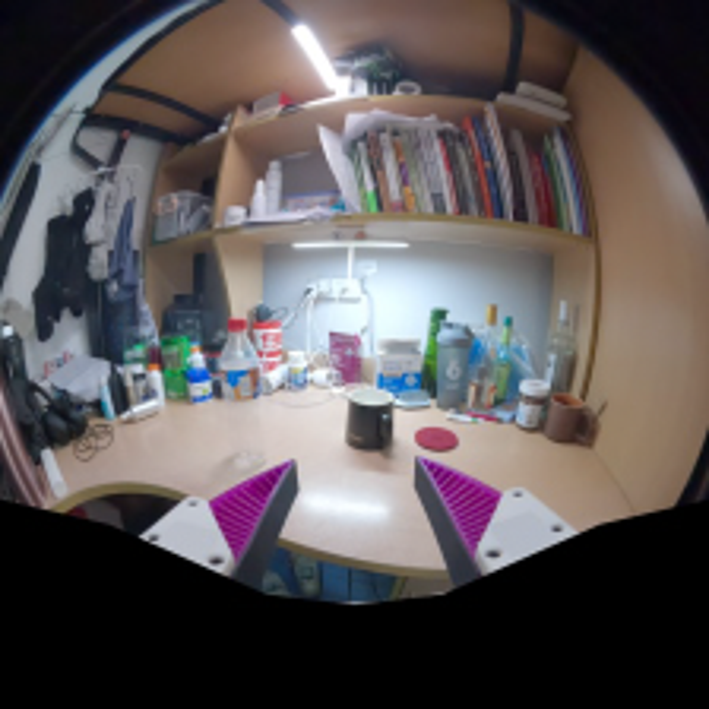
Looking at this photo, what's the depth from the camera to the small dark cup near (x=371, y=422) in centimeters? 50.3
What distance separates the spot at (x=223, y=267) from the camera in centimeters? 73.5
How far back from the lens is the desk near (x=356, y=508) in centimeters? 35.5
